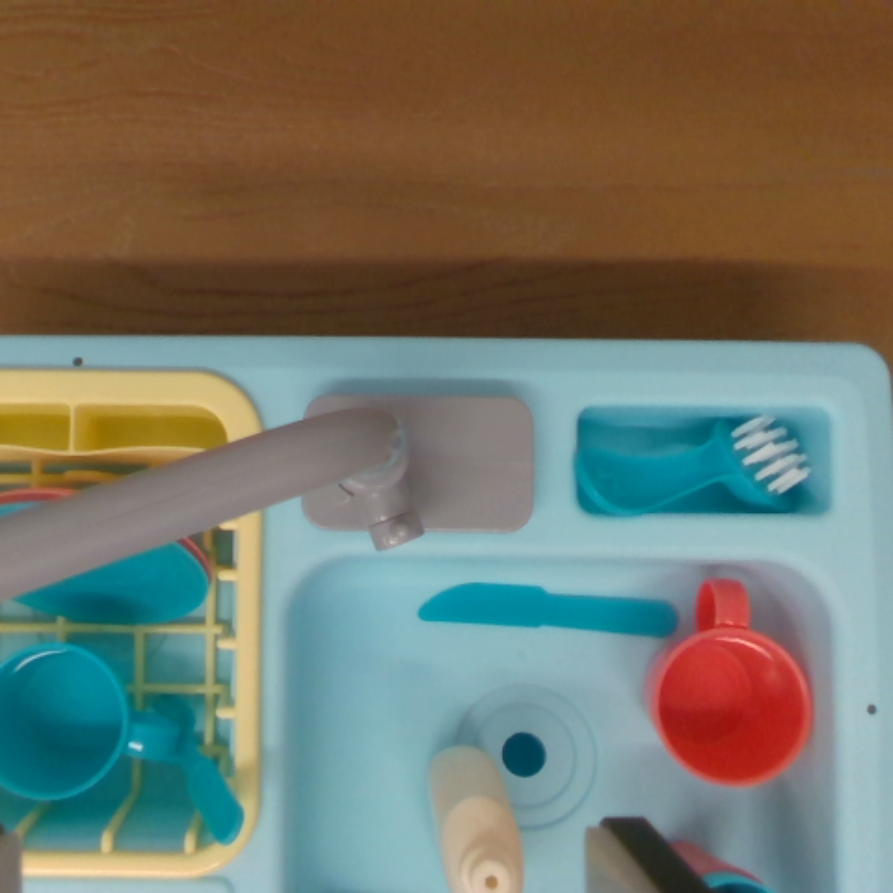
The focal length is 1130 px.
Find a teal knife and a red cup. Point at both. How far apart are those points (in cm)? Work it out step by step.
Teal knife: pixel (549, 611), depth ≈ 48.0 cm
Red cup: pixel (730, 700), depth ≈ 47.2 cm
Gap in the image plane ≈ 8.0 cm
Depth gap = 48.0 - 47.2 = 0.8 cm
Total distance = √(gap in the image plane² + depth gap²) = √(8.0² + 0.8²) = 8.0 cm
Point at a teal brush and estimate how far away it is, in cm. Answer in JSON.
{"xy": [696, 469], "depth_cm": 43.5}
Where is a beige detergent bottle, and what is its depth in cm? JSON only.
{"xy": [473, 823], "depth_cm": 38.7}
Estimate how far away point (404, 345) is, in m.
0.43
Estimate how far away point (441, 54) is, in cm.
54.3
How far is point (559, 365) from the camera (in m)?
0.43
